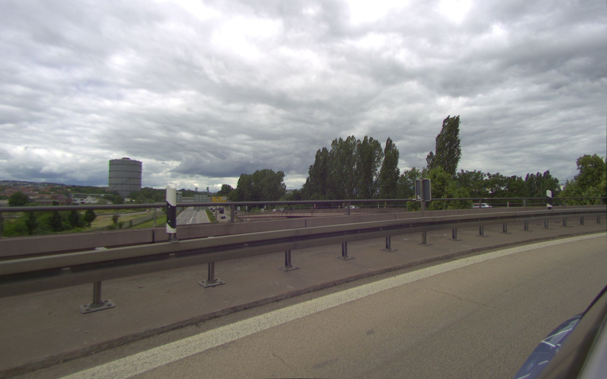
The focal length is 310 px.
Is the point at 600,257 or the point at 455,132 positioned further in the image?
the point at 455,132

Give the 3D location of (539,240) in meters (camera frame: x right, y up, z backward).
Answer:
(6.54, -1.44, -8.56)

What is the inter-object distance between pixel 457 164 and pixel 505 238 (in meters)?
49.3

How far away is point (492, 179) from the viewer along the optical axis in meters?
48.1

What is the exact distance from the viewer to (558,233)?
9451mm

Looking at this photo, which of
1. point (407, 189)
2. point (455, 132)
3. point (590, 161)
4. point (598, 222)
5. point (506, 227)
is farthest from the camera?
point (407, 189)

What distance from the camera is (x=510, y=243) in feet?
26.2

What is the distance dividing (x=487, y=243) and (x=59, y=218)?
8188 cm

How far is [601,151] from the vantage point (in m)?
24.8

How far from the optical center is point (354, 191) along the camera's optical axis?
78.4 metres

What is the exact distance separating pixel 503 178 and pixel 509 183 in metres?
1.01

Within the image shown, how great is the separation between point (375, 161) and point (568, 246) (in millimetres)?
66900

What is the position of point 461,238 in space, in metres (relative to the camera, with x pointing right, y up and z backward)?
(4.22, -1.31, -8.17)

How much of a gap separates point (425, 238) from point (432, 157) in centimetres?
5293

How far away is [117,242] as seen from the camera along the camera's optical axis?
225 feet

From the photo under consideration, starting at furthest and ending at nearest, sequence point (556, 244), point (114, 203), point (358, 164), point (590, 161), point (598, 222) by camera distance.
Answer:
point (358, 164) → point (590, 161) → point (598, 222) → point (556, 244) → point (114, 203)

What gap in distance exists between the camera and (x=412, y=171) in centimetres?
6630

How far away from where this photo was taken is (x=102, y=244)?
63.1 metres

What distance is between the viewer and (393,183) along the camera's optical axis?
207 ft

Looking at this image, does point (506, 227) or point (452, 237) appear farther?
point (506, 227)

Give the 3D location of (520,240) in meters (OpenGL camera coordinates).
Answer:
(5.84, -1.38, -8.28)

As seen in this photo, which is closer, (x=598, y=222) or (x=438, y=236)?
(x=438, y=236)

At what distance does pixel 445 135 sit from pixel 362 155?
23537 millimetres
